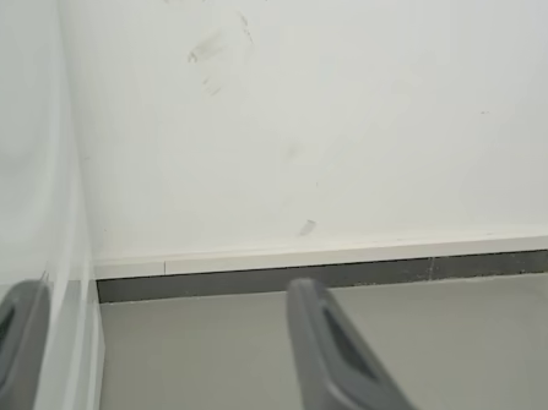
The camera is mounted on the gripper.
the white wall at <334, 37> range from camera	32 in
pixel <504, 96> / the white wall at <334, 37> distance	10 in
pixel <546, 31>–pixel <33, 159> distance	26 in
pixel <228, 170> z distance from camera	34 in
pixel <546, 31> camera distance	33 in
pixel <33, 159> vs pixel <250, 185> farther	pixel <250, 185>
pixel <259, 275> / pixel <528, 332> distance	15 in
